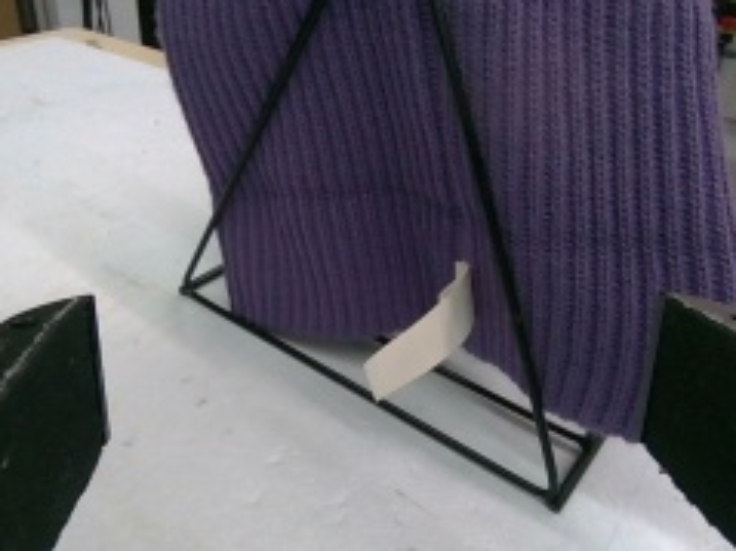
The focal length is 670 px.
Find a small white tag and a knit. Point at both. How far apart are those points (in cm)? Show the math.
Small white tag: at (435, 337), depth ~ 21.4 cm
Knit: at (577, 7), depth ~ 17.8 cm
Gap across the image ~ 9.5 cm
Depth gap = 21.4 - 17.8 = 3.6 cm
Total distance = sqrt(gap across the image**2 + depth gap**2) = sqrt(9.5**2 + 3.6**2) = 10.2 cm
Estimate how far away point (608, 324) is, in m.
0.191
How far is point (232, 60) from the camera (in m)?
0.237
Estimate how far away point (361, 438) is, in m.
0.249
